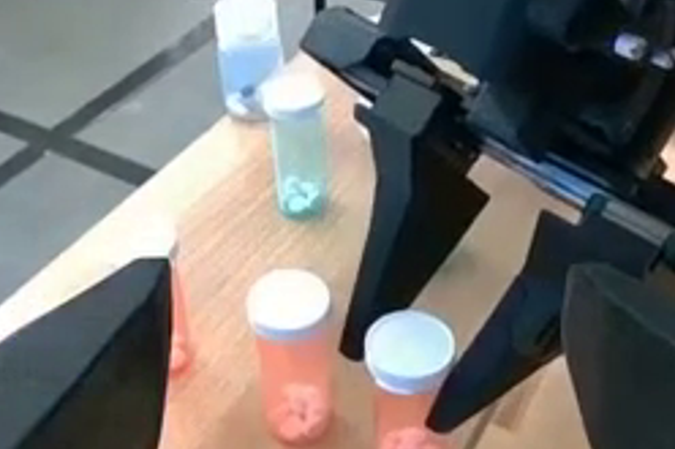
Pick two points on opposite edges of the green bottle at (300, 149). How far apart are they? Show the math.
Physical size ≈ 7.1 cm
Edge pixels: (287, 66), (312, 216)
Size in pixels = √((312 − 287)² + (216 − 66)²) = 152 px
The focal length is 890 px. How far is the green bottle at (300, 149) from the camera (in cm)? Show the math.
Distance from the camera = focal length × physical size / size in pixels = 890 × 7.1 / 152 = 41.6 cm
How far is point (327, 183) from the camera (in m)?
0.41
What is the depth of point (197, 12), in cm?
284.5
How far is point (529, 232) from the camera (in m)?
0.39
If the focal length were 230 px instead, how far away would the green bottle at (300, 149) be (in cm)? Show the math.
Distance from the camera = focal length × physical size / size in pixels = 230 × 7.1 / 152 = 10.7 cm
